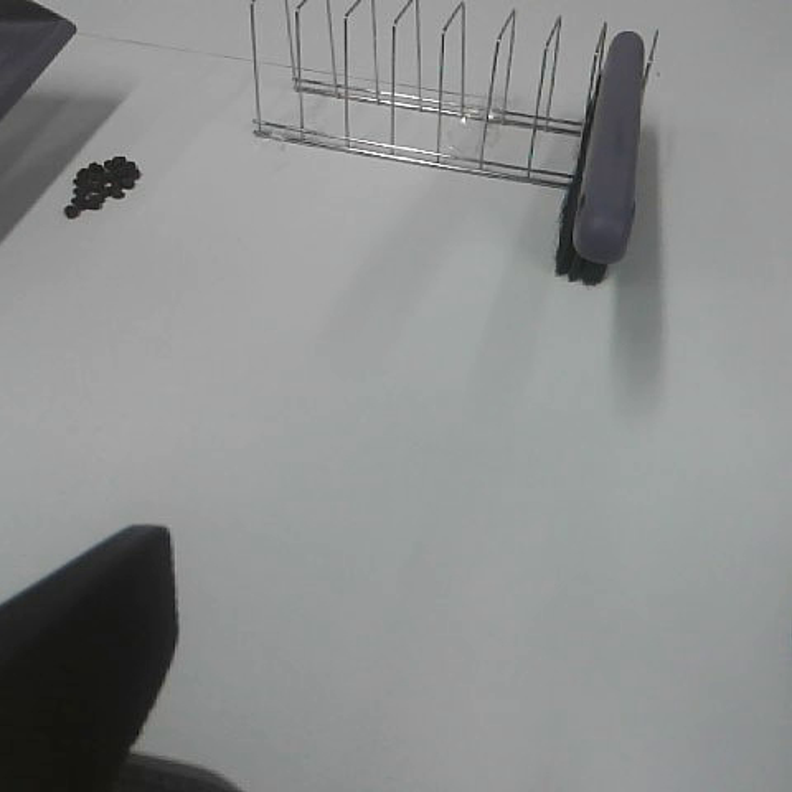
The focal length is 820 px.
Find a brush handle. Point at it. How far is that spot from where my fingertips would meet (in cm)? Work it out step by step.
Where the fingertips would meet: pixel (490, 582), depth ≈ 12.0 cm
Brush handle: pixel (608, 190), depth ≈ 39.6 cm
Forward = object depth - fingertip depth = 39.6 - 12.0 = 27.6 cm
Right of the fingertips ≈ 5.7 cm
Down from the fingertips ≈ -11.6 cm
Total distance = √(forward² + right² + down²) = √(27.6² + 5.7² + (-11.6)²) = 30.5 cm
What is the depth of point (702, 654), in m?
0.38
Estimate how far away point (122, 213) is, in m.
0.58
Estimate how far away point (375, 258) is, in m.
0.57
